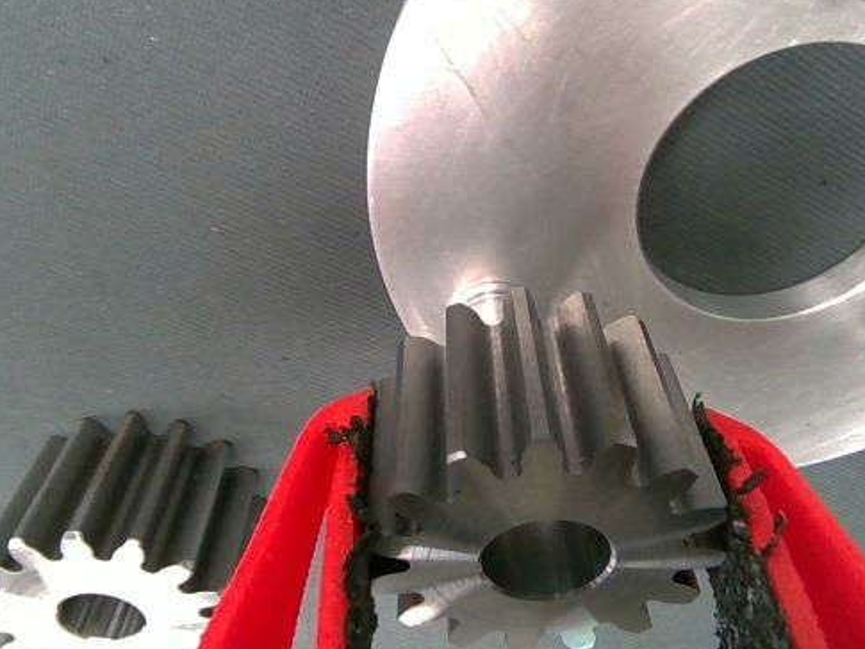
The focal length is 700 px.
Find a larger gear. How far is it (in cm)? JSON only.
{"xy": [546, 492], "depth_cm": 7.5}
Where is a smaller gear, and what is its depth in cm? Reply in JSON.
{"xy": [106, 564], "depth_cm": 12.5}
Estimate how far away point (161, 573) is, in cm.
12.7
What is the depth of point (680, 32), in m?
0.101
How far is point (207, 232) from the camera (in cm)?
12.3
